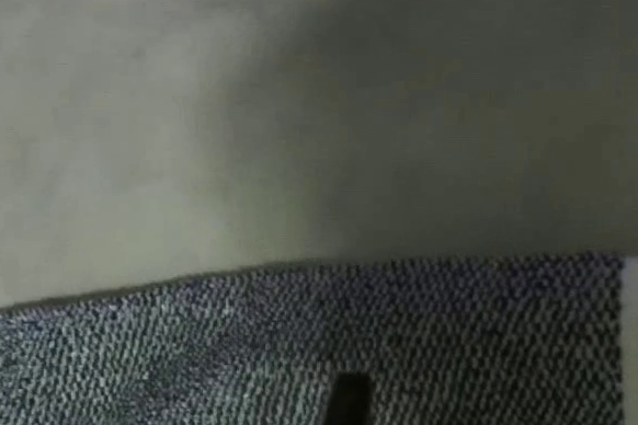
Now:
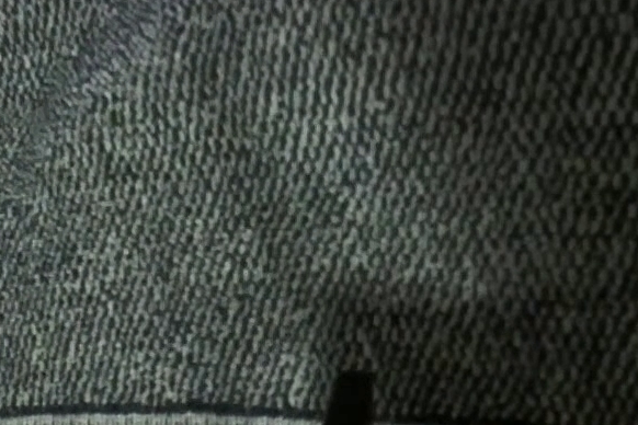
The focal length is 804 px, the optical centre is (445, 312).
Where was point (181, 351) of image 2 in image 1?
out of view
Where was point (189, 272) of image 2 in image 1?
out of view
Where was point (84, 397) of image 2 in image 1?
out of view
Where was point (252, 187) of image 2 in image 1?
out of view
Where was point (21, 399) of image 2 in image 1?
out of view
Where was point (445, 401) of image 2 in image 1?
out of view
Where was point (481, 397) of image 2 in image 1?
out of view
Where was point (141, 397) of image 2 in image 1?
out of view
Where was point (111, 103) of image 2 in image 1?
out of view
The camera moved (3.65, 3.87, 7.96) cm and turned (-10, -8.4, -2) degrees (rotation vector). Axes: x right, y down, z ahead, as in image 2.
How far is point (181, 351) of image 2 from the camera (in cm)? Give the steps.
In image 1: out of view, so can't triangulate
Estimated depth ≈ 19.8 cm
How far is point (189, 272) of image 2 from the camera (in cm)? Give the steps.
In image 1: out of view, so can't triangulate
Estimated depth ≈ 19.8 cm
